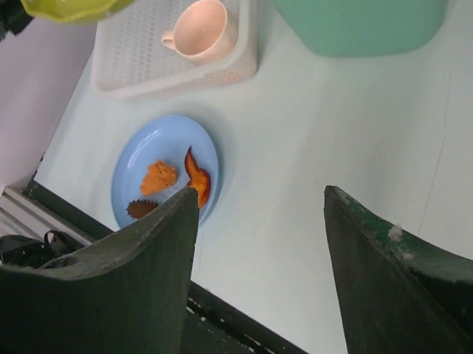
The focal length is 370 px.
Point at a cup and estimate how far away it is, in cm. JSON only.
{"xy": [200, 37], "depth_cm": 51.9}
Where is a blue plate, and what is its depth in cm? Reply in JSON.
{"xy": [160, 142], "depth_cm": 58.0}
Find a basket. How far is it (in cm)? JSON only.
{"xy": [138, 69], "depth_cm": 60.7}
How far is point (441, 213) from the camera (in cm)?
38.7
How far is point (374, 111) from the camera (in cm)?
44.8
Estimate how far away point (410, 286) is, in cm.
6.4
